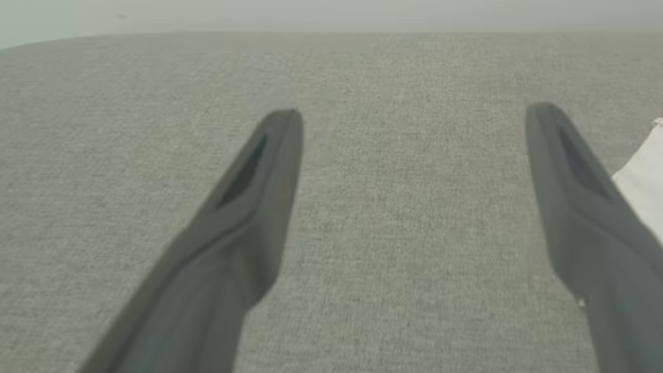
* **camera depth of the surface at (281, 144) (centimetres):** 9.6
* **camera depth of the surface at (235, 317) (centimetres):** 8.3
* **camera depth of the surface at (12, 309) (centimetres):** 24.4
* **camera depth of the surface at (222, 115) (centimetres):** 32.9
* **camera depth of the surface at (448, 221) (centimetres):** 24.0
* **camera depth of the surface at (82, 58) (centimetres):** 42.7
